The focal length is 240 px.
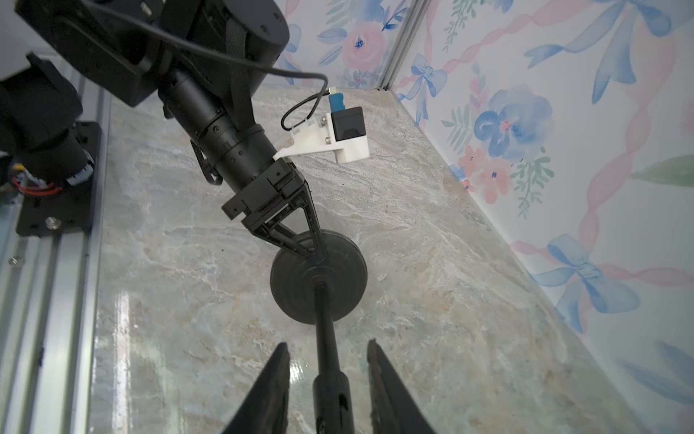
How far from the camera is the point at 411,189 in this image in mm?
556

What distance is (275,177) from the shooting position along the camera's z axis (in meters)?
0.198

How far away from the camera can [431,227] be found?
0.509m

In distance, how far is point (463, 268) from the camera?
0.477 metres

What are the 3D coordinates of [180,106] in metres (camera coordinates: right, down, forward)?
(-0.128, -0.088, 0.206)

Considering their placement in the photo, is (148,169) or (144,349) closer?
(144,349)

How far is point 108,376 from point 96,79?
0.892ft

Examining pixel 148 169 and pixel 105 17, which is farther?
pixel 148 169

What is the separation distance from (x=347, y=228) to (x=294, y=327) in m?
0.183

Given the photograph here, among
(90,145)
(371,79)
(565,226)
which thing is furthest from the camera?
(371,79)

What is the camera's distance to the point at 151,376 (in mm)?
267

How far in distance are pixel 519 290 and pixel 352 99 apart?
0.588 metres

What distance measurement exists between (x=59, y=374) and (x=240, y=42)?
34.9 centimetres

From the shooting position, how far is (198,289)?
32.5 centimetres

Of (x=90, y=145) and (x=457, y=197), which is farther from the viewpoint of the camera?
(x=457, y=197)

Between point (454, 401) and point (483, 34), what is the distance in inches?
26.83

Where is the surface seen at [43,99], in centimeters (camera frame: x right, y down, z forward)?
(-30.7, -11.8, 25.8)

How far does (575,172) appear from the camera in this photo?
1.466 feet

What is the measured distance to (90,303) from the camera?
0.932ft

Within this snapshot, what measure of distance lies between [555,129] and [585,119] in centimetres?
4.2

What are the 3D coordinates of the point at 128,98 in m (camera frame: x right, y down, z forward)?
(-0.160, -0.087, 0.191)

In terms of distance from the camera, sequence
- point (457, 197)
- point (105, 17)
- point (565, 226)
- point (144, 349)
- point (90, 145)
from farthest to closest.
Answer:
1. point (457, 197)
2. point (565, 226)
3. point (90, 145)
4. point (144, 349)
5. point (105, 17)

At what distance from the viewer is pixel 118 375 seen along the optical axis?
0.259 metres
